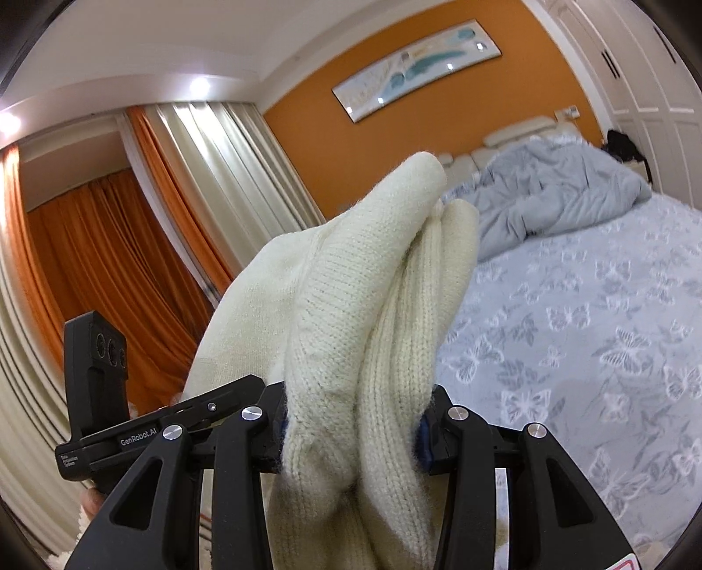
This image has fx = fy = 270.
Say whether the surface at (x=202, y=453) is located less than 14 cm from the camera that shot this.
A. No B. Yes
B. Yes
